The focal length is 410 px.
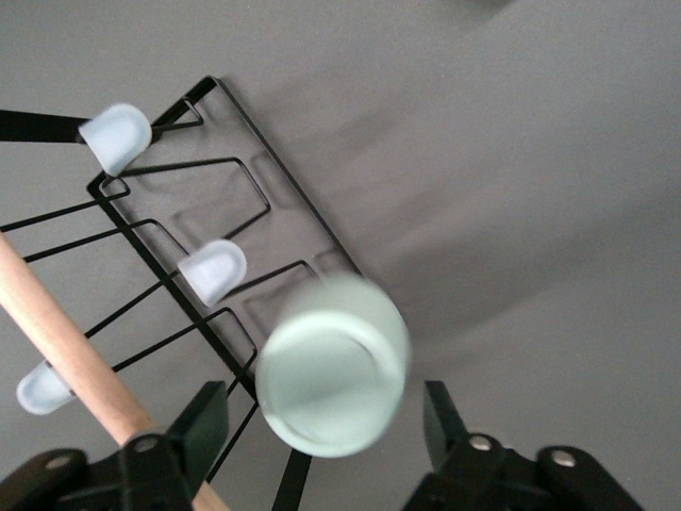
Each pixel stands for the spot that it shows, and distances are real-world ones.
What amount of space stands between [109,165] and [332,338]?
10.9 centimetres

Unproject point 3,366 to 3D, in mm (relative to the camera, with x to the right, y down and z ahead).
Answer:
(-304, 98, 365)

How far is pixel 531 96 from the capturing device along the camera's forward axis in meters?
0.27

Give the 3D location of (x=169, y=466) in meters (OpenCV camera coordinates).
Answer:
(-0.042, 0.051, 0.098)

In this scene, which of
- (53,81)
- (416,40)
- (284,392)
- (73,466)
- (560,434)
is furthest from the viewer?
(560,434)

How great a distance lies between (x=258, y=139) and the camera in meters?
0.30

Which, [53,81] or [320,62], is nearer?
[320,62]

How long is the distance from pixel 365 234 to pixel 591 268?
0.17 meters

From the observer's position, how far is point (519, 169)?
0.29 m

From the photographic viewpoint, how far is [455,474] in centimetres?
9.4

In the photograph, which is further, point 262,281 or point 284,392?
point 262,281

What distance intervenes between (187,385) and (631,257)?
1.187 ft

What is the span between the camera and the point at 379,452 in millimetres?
349

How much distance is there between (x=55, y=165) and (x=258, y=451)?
28.7 centimetres

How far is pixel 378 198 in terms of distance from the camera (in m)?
0.30

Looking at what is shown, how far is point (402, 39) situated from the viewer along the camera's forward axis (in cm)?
27.4

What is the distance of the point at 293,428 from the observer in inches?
6.29
